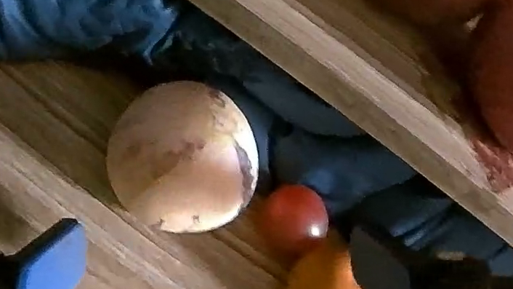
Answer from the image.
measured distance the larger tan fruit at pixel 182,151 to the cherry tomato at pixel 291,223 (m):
0.05
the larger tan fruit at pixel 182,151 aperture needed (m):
0.05
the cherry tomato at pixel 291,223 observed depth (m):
0.19
